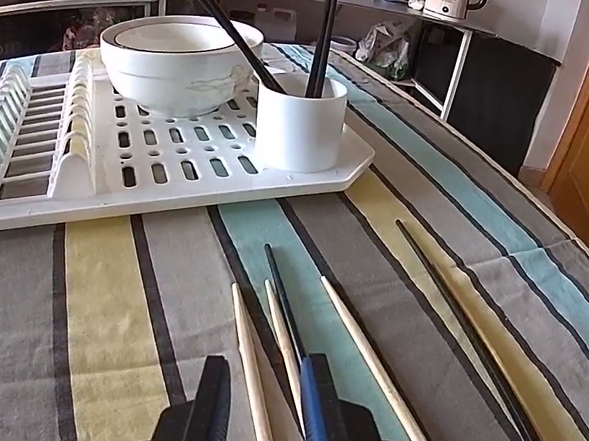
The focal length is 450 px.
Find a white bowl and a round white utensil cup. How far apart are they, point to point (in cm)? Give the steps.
White bowl: at (162, 64), depth ~ 32.6 cm
Round white utensil cup: at (299, 133), depth ~ 30.9 cm
Offset in the image plane ~ 12.4 cm
Depth offset = 32.6 - 30.9 = 1.7 cm
Total distance = sqrt(offset in the image plane**2 + depth offset**2) = sqrt(12.4**2 + 1.7**2) = 12.5 cm
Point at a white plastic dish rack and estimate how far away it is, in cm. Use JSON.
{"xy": [45, 149], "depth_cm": 33.1}
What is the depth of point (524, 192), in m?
0.390
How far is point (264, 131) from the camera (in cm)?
32.4
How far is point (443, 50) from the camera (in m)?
1.499
